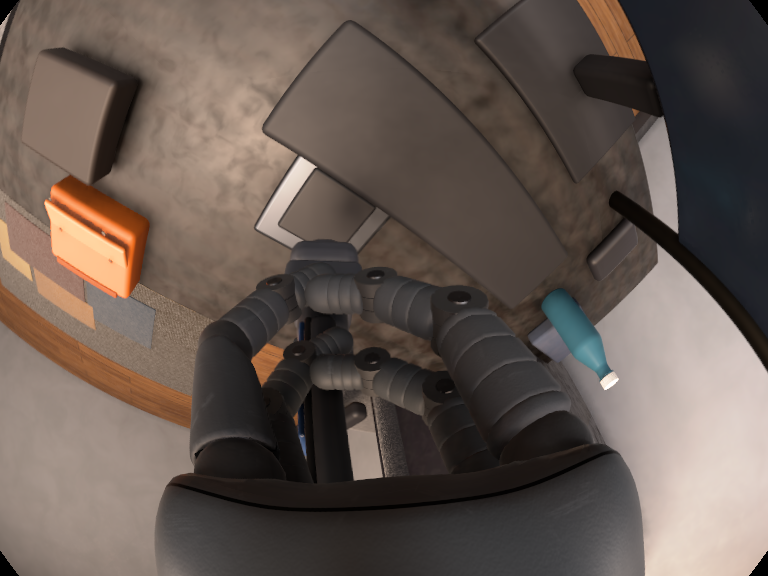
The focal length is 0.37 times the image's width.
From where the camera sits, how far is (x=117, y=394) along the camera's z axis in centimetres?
178.8

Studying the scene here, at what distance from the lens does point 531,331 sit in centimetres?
56.5

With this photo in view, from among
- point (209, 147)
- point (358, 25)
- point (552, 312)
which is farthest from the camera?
point (552, 312)

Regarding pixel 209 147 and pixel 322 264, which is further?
pixel 209 147

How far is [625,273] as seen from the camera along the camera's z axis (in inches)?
20.12

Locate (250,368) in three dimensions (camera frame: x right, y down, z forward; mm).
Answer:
(-35, 21, 66)

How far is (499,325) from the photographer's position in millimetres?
67

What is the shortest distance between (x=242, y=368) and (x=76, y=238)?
429mm

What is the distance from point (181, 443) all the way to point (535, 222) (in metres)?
3.44

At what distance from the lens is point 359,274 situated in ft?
0.34

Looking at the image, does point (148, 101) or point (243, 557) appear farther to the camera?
point (148, 101)

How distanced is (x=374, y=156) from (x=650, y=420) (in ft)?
3.72

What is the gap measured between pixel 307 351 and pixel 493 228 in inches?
12.42

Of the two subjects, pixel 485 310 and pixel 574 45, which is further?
pixel 574 45

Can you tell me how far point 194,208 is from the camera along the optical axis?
0.29m

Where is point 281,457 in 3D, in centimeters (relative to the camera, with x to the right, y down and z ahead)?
(-3.2, 5.3, 7.3)

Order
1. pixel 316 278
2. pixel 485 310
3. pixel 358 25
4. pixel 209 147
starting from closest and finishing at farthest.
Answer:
pixel 485 310, pixel 316 278, pixel 358 25, pixel 209 147

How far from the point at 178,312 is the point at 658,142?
276.5 cm

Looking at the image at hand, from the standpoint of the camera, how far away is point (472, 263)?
38.7 centimetres

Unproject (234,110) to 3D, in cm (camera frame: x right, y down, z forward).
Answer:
(-16.0, -19.0, 22.8)

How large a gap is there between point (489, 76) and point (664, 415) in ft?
3.63

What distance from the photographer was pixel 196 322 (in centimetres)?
134.4

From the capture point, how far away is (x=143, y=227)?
10.55 inches
